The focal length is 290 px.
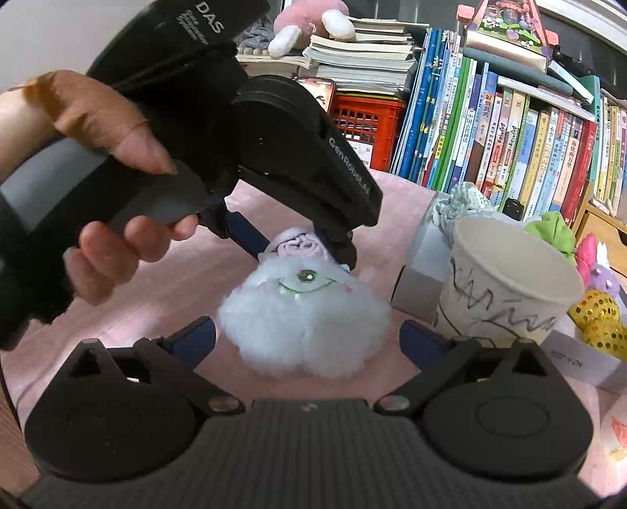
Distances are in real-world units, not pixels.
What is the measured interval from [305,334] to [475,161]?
475 millimetres

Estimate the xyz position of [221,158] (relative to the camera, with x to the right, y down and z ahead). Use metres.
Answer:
(-0.037, -0.039, 0.115)

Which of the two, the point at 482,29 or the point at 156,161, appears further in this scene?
the point at 482,29

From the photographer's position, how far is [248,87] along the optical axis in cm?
9.5

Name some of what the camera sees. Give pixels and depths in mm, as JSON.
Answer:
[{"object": "cloth", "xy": [299, 244], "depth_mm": 189}, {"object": "paper cup", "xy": [505, 282], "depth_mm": 90}, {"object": "fluffy white one-eyed plush", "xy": [303, 313], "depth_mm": 139}]

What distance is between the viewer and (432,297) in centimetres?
18.2

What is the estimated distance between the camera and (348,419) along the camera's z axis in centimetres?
5.1

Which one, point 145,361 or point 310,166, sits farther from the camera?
point 310,166

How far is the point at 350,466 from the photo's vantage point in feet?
0.13

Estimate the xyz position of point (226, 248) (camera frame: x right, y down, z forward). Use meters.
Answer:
(-0.073, -0.002, 0.248)

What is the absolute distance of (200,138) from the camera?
0.10 meters

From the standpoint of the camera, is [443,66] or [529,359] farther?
[443,66]

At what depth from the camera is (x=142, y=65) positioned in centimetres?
7.8

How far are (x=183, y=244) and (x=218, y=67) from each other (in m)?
0.19

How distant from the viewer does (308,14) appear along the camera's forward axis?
16.64 inches

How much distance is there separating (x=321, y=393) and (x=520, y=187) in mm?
516

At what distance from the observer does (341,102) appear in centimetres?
47.0

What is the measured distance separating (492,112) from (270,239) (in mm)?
436
